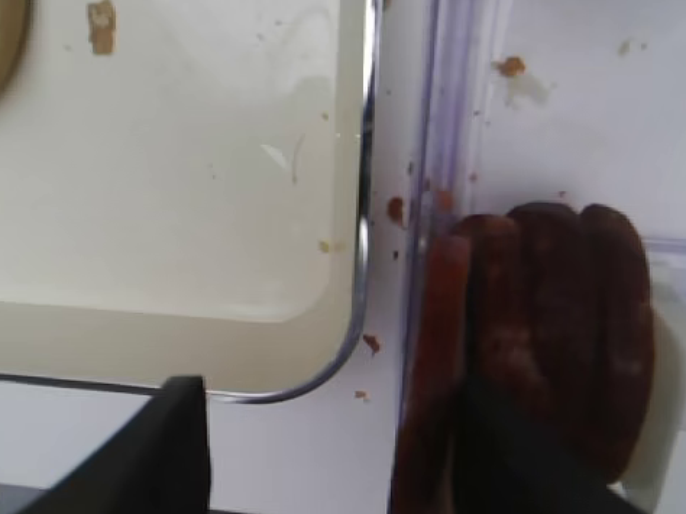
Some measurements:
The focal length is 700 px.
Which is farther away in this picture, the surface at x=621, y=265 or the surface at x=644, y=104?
The surface at x=644, y=104
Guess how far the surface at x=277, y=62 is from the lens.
17.1 centimeters
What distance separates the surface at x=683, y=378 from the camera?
13.8 centimeters
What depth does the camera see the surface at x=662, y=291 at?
17.8 centimeters
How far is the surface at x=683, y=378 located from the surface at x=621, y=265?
2.5 centimeters
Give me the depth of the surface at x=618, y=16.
16.2 centimeters
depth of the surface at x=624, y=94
16.8 centimeters
